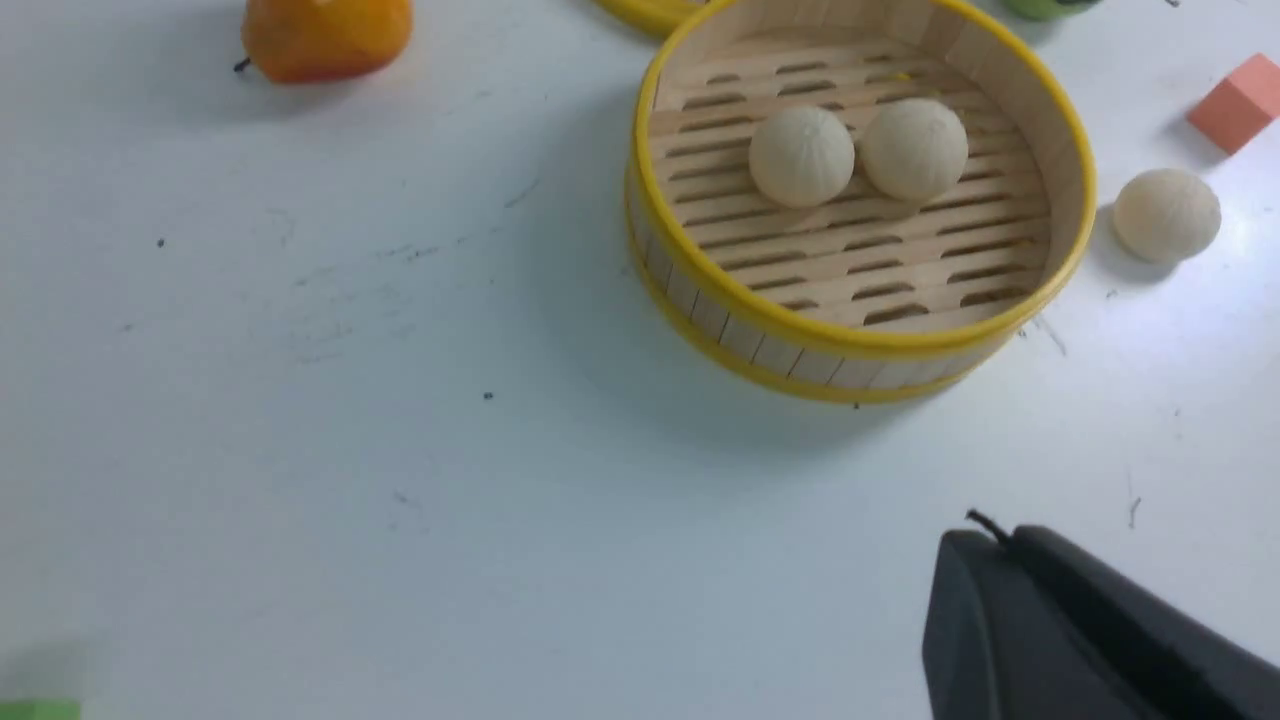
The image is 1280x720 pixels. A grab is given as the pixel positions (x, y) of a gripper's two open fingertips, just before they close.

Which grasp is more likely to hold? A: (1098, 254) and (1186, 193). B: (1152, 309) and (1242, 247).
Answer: A

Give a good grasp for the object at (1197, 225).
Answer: [[1097, 185], [1204, 275]]

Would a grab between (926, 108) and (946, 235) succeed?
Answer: Yes

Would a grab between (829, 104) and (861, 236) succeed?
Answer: No

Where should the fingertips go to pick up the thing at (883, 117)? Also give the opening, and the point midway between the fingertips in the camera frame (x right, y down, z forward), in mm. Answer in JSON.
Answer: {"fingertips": [[879, 103], [920, 237]], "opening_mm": 81, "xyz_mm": [127, -101, 452]}

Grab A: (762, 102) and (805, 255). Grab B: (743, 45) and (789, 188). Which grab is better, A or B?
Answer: A

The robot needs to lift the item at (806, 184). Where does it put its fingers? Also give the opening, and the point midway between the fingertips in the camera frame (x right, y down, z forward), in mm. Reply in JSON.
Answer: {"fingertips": [[741, 129], [852, 216]], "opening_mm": 71, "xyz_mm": [74, -98, 445]}

